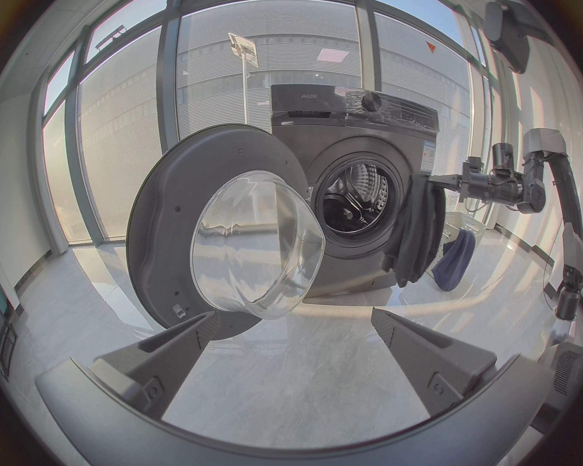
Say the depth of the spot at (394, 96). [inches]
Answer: about 13.9 inches
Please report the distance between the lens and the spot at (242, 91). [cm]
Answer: about 89.1 centimeters
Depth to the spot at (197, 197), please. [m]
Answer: about 0.198 meters
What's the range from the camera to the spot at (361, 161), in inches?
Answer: about 17.9 inches
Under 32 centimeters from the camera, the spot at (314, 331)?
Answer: no
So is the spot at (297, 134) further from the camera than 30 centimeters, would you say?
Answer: yes
